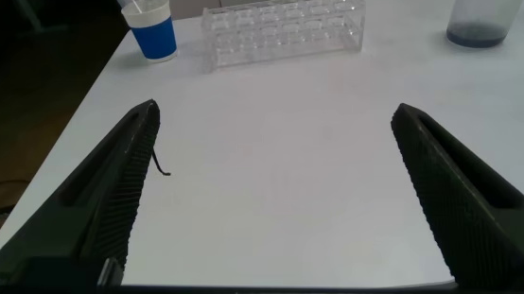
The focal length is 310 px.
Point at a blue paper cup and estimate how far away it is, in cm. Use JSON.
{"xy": [150, 21], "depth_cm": 47.9}
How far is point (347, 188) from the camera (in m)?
0.289
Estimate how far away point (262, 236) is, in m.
0.265
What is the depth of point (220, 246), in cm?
26.4
